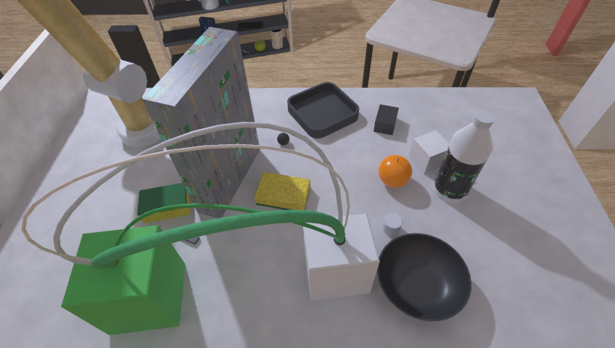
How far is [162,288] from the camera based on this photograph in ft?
1.769

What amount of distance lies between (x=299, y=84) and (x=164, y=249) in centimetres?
159.7

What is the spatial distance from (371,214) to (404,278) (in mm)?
140

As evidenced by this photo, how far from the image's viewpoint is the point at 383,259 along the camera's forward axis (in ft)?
2.043

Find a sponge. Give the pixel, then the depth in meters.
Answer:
(282, 191), 0.720 meters

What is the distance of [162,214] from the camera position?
706 millimetres

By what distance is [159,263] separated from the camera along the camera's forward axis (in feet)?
1.766

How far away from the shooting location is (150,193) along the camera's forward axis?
0.719 metres

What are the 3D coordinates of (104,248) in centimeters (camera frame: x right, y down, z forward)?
(-29.4, 10.8, 52.6)

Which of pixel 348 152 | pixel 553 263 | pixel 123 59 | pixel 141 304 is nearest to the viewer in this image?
pixel 141 304

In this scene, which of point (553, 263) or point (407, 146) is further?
point (407, 146)

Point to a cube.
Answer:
[428,151]

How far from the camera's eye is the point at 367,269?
0.537 m

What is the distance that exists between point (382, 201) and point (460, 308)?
24.6 cm

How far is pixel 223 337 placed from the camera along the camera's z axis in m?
0.582

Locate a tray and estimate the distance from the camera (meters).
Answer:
(323, 109), 0.904 meters

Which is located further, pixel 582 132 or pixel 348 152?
pixel 582 132

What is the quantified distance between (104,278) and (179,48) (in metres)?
2.071

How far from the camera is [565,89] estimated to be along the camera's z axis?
6.380ft

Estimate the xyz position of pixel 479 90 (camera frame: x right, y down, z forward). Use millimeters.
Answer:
(444, -217, 940)
